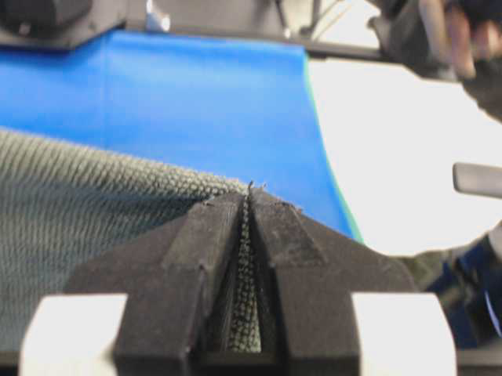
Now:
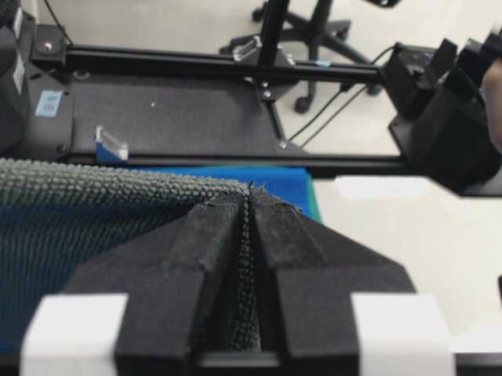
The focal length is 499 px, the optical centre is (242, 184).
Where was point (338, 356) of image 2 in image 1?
on the gripper
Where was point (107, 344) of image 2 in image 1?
on the gripper
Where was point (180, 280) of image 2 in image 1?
on the gripper
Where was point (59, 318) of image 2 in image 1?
on the gripper
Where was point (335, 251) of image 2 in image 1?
on the gripper
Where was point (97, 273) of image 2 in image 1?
on the gripper
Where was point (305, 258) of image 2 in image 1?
on the gripper
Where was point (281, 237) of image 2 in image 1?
on the gripper
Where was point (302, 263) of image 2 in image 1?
on the gripper
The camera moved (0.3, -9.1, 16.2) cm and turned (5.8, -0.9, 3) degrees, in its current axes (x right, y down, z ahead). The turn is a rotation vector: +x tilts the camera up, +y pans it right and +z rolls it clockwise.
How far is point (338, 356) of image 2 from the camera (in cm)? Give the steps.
Match in image 1: it moves with the camera, so can't triangulate
Depth by eye ≈ 6.4 cm
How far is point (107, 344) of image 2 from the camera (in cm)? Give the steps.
Match in image 1: it moves with the camera, so can't triangulate
Depth by eye ≈ 6.6 cm
